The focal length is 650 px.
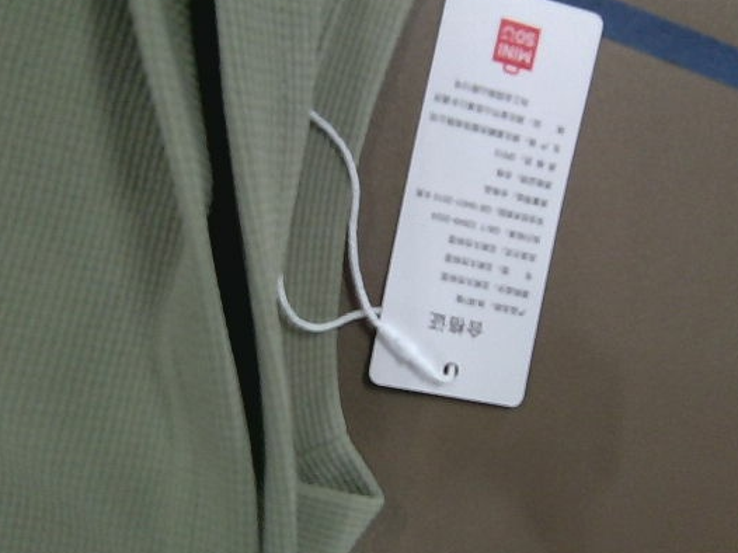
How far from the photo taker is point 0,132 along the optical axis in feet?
0.442

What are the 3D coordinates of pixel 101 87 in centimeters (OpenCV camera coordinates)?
(-5.5, -3.9, 13.8)

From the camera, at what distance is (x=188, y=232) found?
0.133 m

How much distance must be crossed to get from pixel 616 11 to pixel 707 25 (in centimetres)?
2.6

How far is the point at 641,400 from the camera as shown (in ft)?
0.552

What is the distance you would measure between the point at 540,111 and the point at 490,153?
0.017 m

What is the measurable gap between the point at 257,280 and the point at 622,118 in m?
0.101

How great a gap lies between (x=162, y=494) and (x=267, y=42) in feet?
0.328

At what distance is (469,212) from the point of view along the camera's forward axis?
15.9cm

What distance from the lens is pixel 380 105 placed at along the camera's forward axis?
15.5 cm

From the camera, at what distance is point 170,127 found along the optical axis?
132 millimetres

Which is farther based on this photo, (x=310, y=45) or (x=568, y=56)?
(x=568, y=56)

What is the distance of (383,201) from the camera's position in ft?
0.514

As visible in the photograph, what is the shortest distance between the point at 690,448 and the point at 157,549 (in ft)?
0.451

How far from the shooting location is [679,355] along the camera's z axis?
169mm

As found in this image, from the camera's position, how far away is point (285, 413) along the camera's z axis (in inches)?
5.60

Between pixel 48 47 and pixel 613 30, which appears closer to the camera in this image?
pixel 48 47

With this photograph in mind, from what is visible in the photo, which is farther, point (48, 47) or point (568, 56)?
point (568, 56)

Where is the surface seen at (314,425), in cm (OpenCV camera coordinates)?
(-1.3, 3.6, 15.6)

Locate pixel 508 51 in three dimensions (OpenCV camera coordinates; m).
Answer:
(0.034, -0.055, 0.158)
